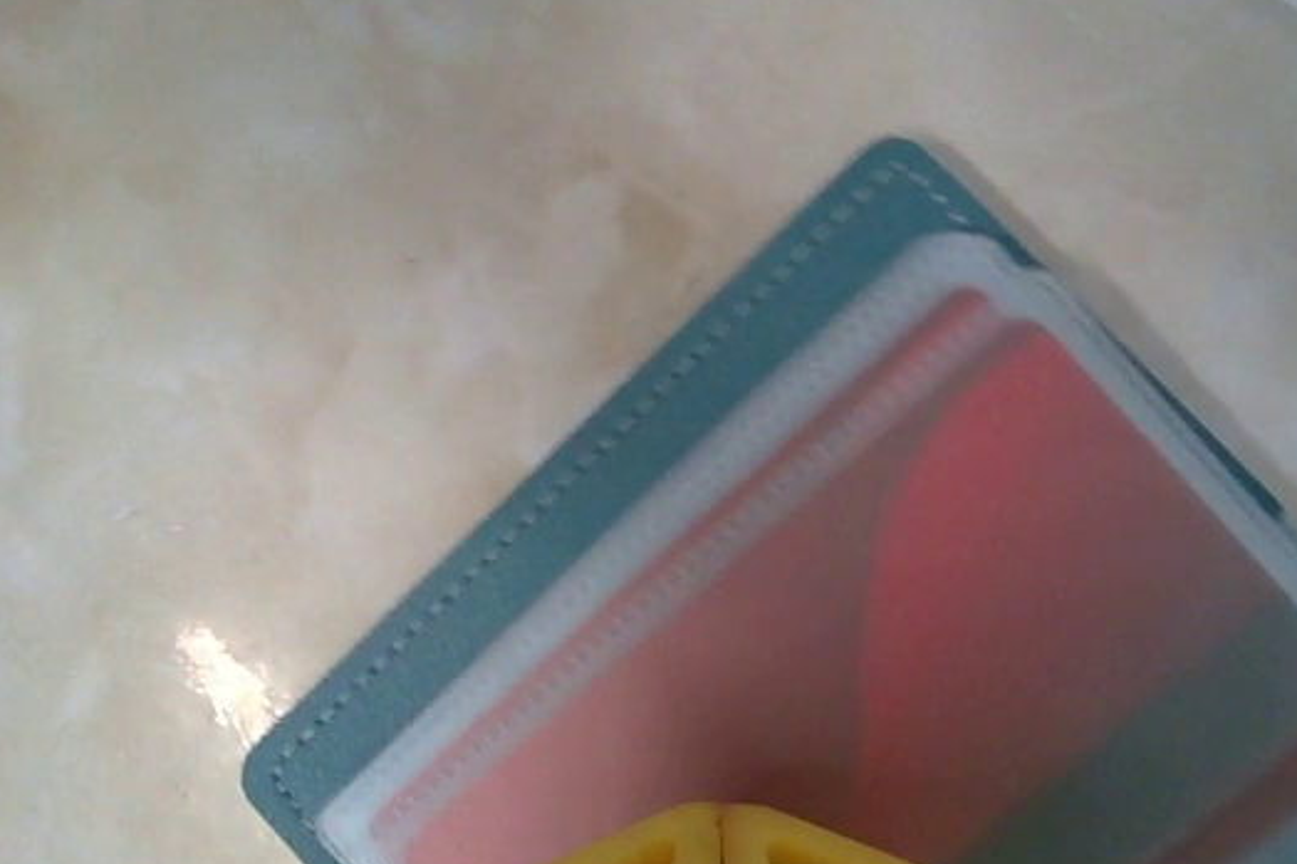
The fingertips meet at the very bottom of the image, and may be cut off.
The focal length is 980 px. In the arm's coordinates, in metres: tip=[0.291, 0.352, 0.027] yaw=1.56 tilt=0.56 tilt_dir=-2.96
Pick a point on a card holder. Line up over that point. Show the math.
Card holder: pixel (538, 531)
Where the gripper would land: (730, 827)
Error right in the image: about -0.021 m
Error up in the image: about 0.032 m
Image right, in the arm's axes = (cos(yaw), sin(yaw)) = (cos(1.56), sin(1.56)) = (0.011, 1.000)
Image up, in the arm's axes = (-sin(yaw), cos(yaw)) = (-1.000, 0.011)
Move = error right * image right + error up * image up = -0.021 * (0.011, 1.000) + 0.032 * (-1.000, 0.011) = (-0.032, -0.021) m
Goal = tip + move = (0.291, 0.352) + (-0.032, -0.021) = (0.259, 0.331) m
Length of the move = sqrt((-0.032)^2 + (-0.021)^2) = 0.038 m
Lined up to begin with (within 0.02 m)? 0.038 >= 0.02, so no
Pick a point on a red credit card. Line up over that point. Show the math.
Red credit card: pixel (1008, 605)
Where the gripper would land: (730, 827)
Error right in the image: about 0.031 m
Error up in the image: about 0.023 m
Image right, in the arm's axes = (cos(yaw), sin(yaw)) = (cos(1.56), sin(1.56)) = (0.011, 1.000)
Image up, in the arm's axes = (-sin(yaw), cos(yaw)) = (-1.000, 0.011)
Move = error right * image right + error up * image up = 0.031 * (0.011, 1.000) + 0.023 * (-1.000, 0.011) = (-0.023, 0.031) m
Goal = tip + move = (0.291, 0.352) + (-0.023, 0.031) = (0.268, 0.383) m
Length of the move = sqrt((-0.023)^2 + 0.031^2) = 0.039 m
Lined up to begin with (within 0.02 m)? 0.039 >= 0.02, so no
